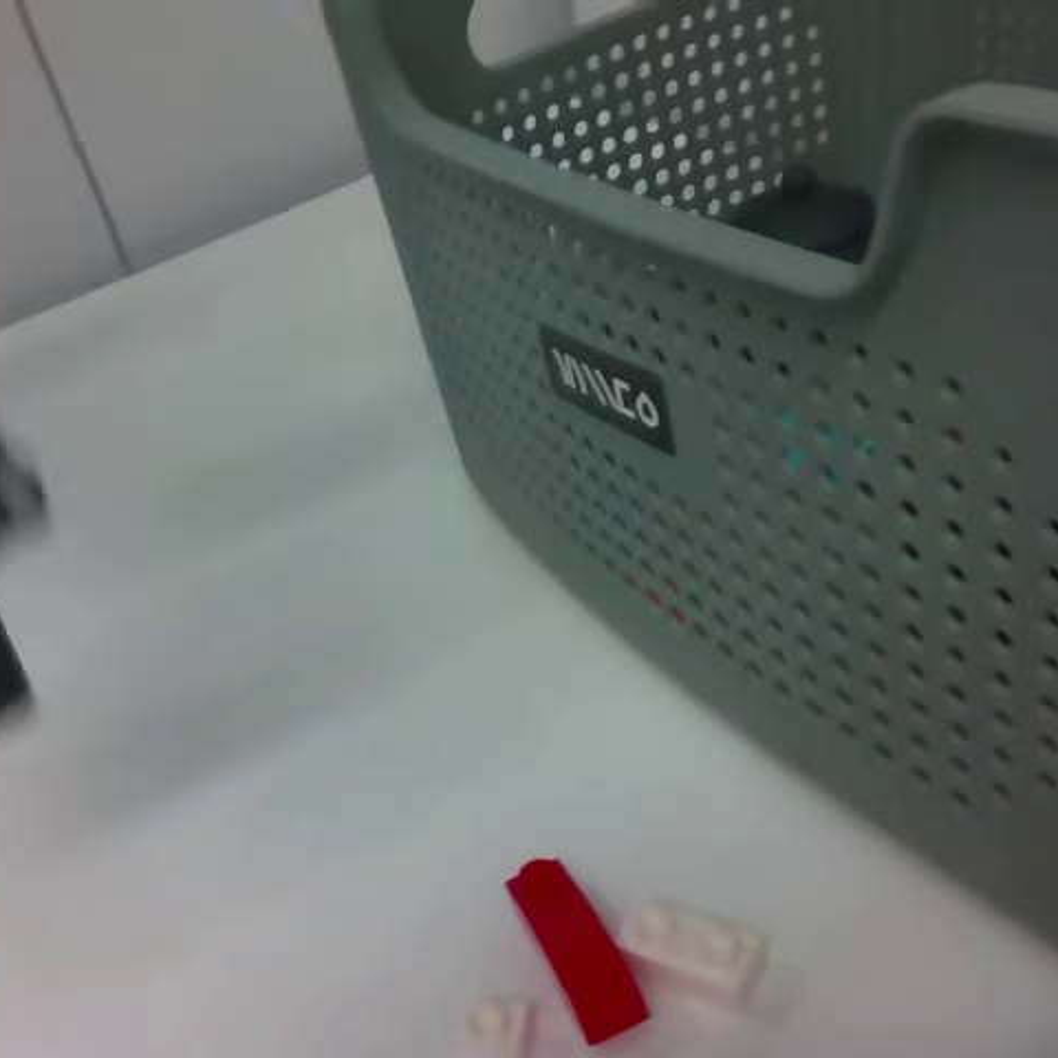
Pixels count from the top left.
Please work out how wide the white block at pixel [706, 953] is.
Approximately 18 millimeters.
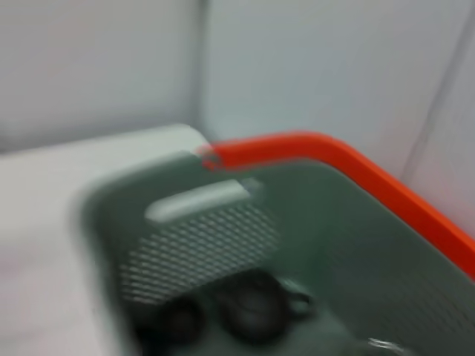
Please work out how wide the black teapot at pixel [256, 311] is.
Approximately 77 millimeters.
